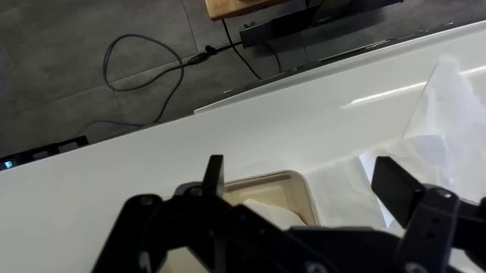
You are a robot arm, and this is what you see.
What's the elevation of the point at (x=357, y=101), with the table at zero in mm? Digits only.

0

